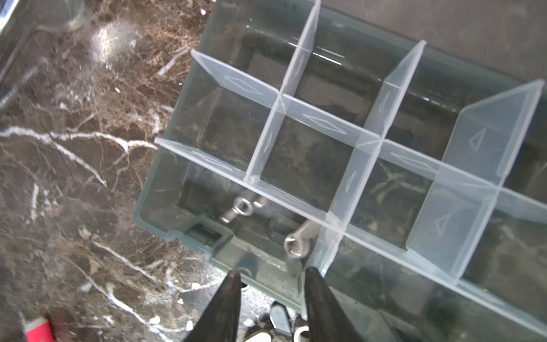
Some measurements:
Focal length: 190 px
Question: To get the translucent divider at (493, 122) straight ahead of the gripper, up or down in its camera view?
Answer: up

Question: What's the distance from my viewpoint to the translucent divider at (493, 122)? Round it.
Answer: 13 cm

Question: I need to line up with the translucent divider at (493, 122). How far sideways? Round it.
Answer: 15 cm to the right

